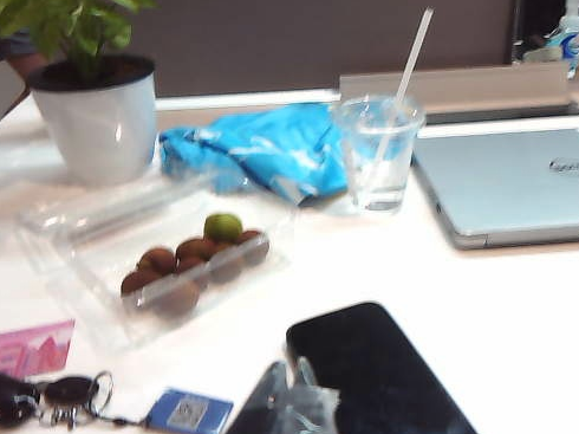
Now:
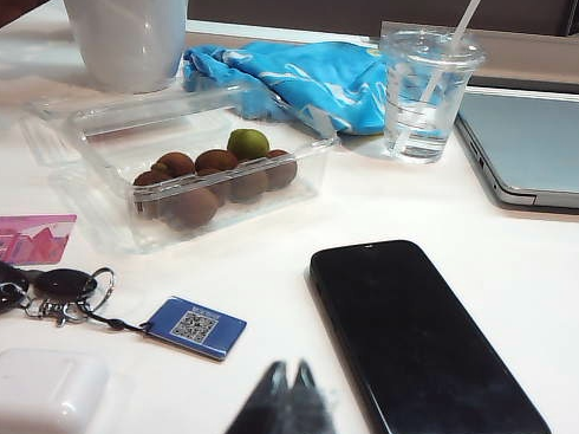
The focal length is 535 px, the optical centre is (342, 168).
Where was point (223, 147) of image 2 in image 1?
[201, 233]
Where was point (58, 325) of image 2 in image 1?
[70, 430]
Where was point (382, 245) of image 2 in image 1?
[349, 310]
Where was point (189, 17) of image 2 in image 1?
[159, 96]
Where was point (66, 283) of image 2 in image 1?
[73, 390]
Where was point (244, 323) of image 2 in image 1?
[230, 405]
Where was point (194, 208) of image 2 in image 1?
[178, 301]
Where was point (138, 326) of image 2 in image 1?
[139, 421]
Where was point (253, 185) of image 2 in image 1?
[231, 267]
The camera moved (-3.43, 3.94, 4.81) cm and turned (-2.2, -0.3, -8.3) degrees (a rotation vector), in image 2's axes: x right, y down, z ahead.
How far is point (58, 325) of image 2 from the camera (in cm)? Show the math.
Same point in image 1: (70, 430)
Lens distortion: small
Corrected for the turn = (70, 430) rotated by (2.2, 0.3, 8.3) degrees = (45, 364)
Parallax in y = 364 - 325 = 39 px
Pixels from centre = 364 - 168 = 196 px
Depth = (focal length * move down - pixels from centre * move ahead) / parallax = (535 * 3.94 - 196 * 4.81) / 39 = (2107.9 - 942.76) / 39 = 1165.14 / 39 = 29.9 cm
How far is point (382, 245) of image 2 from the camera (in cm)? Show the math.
Same point in image 1: (349, 310)
Lens distortion: small
Corrected for the turn = (349, 310) rotated by (2.2, 0.3, 8.3) degrees = (333, 288)
Parallax in x = 333 - 382 = -49 px
Pixels from centre = 333 - 342 = -9 px
Depth = (focal length * move right - pixels from centre * move ahead) / parallax = (535 * (-3.43) - (-9) * 4.81) / (-49) = (-1835.05 - (-43.29)) / (-49) = -1791.76 / (-49) = 36.6 cm
